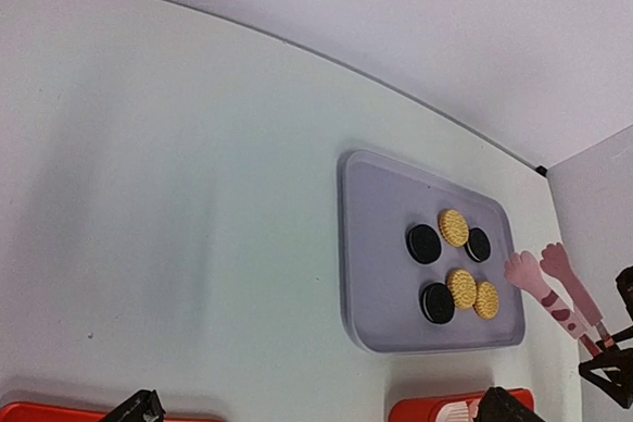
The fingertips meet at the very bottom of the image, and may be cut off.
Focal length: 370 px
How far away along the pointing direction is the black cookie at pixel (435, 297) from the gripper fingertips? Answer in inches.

Roughly 10 in.

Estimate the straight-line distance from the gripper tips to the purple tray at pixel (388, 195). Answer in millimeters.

Roughly 345 mm.

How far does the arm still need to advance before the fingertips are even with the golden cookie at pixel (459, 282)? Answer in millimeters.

Roughly 286 mm.

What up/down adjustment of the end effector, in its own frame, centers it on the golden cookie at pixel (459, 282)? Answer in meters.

0.15 m down.

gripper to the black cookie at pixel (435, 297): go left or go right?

Right.

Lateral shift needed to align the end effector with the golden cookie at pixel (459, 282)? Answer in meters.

0.16 m to the right.

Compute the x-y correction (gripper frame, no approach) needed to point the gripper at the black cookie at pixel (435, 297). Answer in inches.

5 in to the right, 6 in down.

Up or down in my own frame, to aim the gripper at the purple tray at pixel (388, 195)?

Down.

